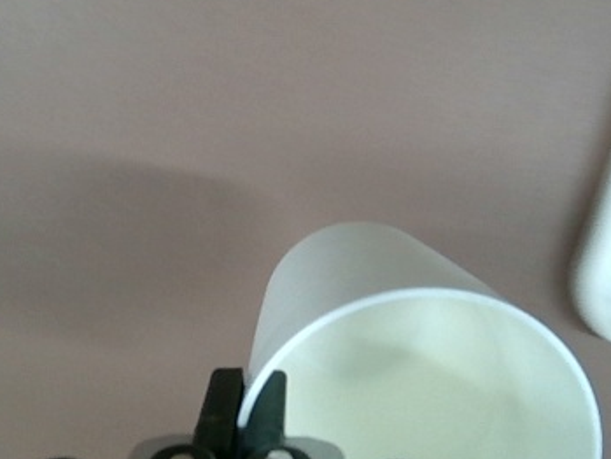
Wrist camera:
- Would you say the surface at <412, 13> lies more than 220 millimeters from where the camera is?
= Yes
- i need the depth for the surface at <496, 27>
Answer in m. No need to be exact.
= 0.29
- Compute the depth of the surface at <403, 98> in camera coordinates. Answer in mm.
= 294
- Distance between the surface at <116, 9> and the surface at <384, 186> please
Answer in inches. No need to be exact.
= 5
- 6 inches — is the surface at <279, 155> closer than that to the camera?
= No
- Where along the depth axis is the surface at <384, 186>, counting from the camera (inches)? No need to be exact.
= 12
